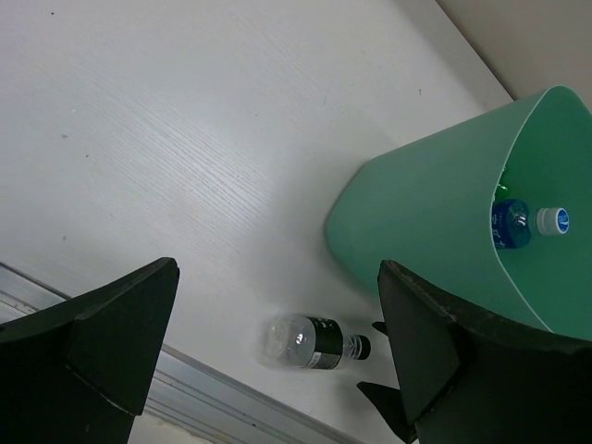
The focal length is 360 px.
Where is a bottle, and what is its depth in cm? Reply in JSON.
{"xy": [314, 340], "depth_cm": 42.2}
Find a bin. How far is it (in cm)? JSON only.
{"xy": [435, 213], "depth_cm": 31.8}
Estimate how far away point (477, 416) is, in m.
0.072
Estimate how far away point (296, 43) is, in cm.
49.2
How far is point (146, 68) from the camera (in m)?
0.404
